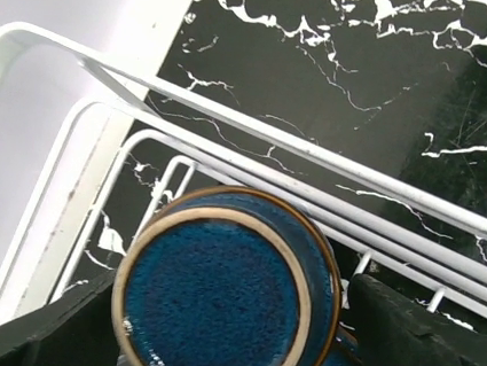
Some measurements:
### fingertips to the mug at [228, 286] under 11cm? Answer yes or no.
yes

